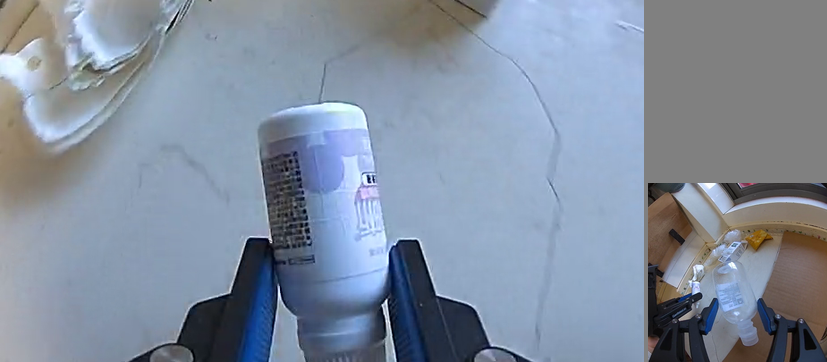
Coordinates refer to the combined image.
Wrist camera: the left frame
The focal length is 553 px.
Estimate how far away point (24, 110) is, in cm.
15.5
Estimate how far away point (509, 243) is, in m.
0.145
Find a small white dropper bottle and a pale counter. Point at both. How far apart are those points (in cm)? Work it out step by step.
Small white dropper bottle: at (322, 212), depth ≈ 10.6 cm
Pale counter: at (165, 230), depth ≈ 14.5 cm
Offset across the image ≈ 4.5 cm
Depth offset = 14.5 − 10.6 = 3.9 cm
Total distance = √(offset across the image² + depth offset²) = √(4.5² + 3.9²) = 6.0 cm
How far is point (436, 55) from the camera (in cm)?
17.0
